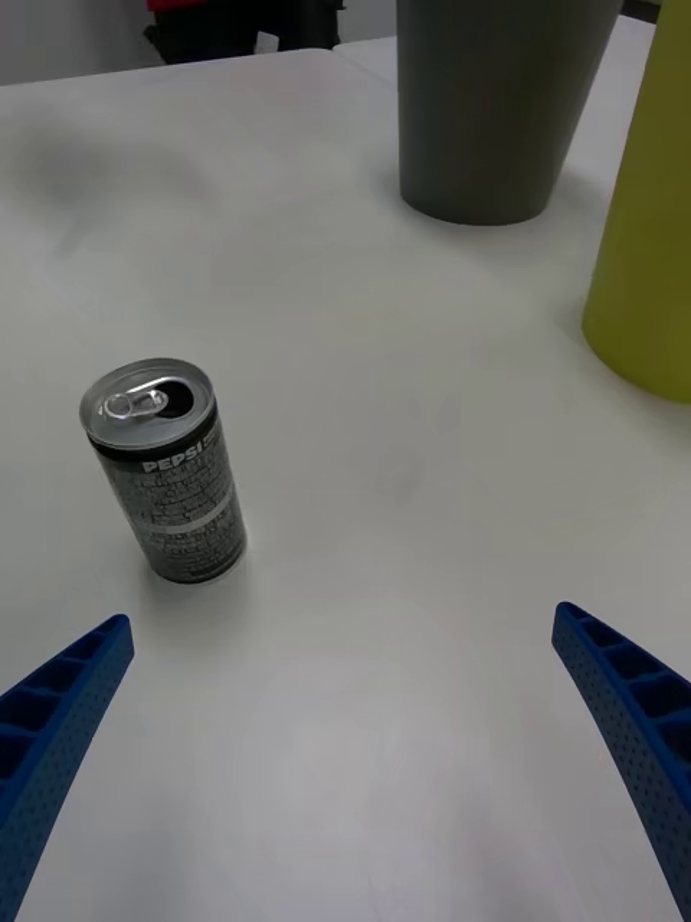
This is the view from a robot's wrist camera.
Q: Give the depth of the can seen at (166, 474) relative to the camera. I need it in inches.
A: Estimated at 8.6in.
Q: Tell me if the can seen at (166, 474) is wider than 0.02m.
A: Yes.
